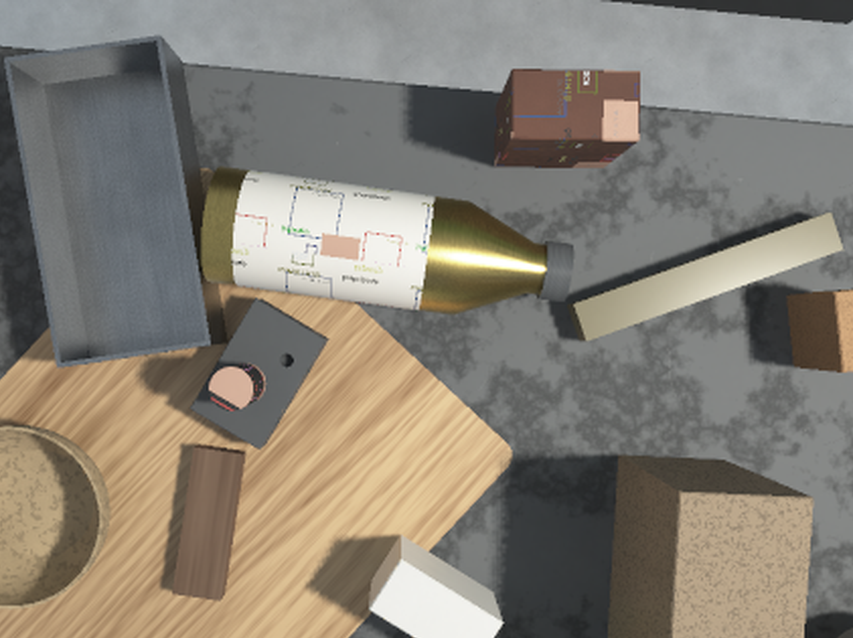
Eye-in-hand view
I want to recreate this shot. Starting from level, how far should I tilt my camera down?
around 88°

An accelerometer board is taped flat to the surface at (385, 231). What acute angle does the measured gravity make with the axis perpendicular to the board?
around 11°

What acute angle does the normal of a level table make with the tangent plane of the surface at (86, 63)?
around 0°

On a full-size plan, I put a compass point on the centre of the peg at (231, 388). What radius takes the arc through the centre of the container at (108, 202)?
around 11.0 centimeters

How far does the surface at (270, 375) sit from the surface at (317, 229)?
around 8.4 centimeters

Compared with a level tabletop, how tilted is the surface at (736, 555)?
around 0°

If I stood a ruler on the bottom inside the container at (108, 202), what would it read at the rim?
around 4.2 centimeters

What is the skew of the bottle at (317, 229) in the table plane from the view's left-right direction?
around 8°

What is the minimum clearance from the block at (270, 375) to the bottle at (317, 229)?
around 0.5 centimeters

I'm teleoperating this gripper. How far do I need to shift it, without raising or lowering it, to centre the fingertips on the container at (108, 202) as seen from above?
around 18.0 centimeters

